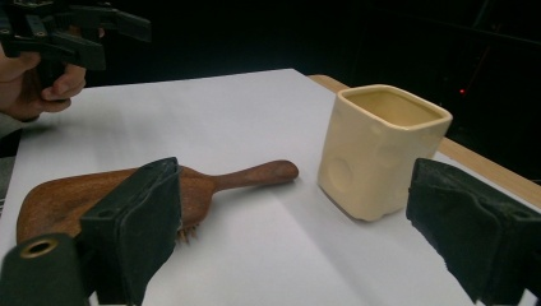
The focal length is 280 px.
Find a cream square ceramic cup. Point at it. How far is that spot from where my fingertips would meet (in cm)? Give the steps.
Where the fingertips would meet: pixel (291, 169), depth ≈ 11.2 cm
Cream square ceramic cup: pixel (388, 125), depth ≈ 21.1 cm
Ahead = object depth − fingertip depth = 21.1 − 11.2 = 9.9 cm
Right of the fingertips ≈ 8.1 cm
Down from the fingertips ≈ -2.7 cm
Straight-line distance = √(ahead² + right² + down²) = √(9.9² + 8.1² + (-2.7)²) = 13.1 cm
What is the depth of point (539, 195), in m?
0.360
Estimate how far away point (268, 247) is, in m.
0.239
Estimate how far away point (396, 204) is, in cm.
27.0
